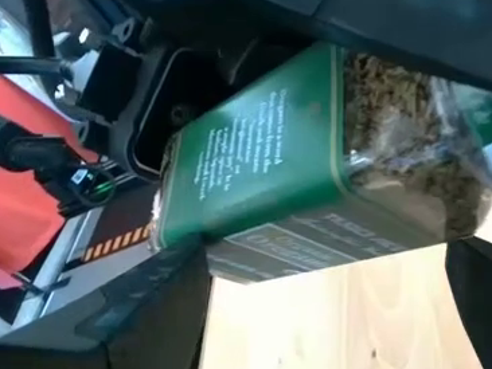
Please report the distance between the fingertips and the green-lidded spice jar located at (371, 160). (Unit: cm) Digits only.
4.1

